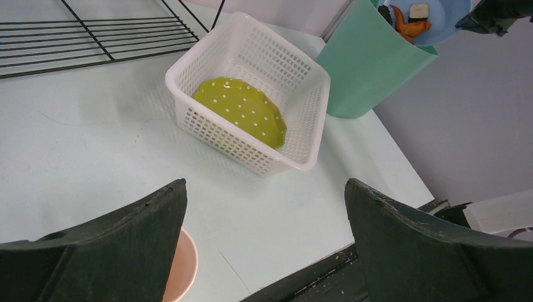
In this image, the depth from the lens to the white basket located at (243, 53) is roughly 65cm.
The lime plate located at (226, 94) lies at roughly 56cm from the camera.
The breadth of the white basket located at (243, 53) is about 27cm.
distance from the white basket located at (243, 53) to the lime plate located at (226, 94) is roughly 16cm
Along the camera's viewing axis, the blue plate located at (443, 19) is 62cm out.
